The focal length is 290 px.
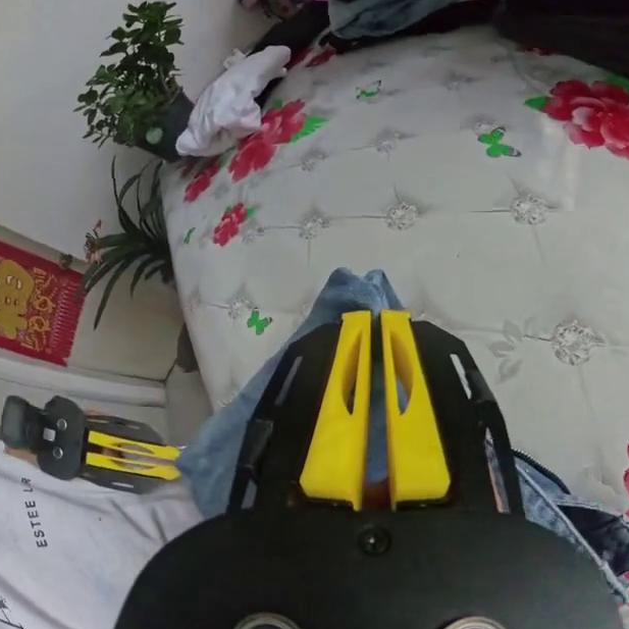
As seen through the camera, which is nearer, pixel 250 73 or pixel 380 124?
pixel 380 124

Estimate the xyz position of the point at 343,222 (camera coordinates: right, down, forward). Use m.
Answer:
(0.030, -0.101, 0.308)

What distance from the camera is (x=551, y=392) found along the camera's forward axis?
14.8 centimetres

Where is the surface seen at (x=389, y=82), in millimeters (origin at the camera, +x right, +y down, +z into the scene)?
(102, -358, 350)

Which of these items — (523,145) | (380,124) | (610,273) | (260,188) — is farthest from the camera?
(260,188)

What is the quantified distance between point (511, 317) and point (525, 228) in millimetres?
79

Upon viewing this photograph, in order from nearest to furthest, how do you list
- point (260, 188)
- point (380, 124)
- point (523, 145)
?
point (523, 145)
point (380, 124)
point (260, 188)

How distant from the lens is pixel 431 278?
0.749 ft

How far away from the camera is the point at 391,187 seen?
0.28 m

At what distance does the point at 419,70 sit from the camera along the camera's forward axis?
0.32 metres

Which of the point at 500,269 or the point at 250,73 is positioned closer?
the point at 500,269

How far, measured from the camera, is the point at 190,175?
68.0 cm

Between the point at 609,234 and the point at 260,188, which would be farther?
the point at 260,188

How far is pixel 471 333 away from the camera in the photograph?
7.70 inches

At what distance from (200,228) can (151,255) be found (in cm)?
86.6

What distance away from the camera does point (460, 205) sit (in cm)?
23.0

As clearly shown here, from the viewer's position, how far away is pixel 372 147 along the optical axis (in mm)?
320

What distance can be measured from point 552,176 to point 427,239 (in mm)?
133

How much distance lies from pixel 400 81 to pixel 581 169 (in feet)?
0.99

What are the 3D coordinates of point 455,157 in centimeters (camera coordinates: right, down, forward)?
(13.9, -16.3, 24.7)

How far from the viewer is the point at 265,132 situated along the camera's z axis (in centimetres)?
50.6

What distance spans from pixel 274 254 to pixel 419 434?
1.058ft

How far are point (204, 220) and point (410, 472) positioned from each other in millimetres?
563
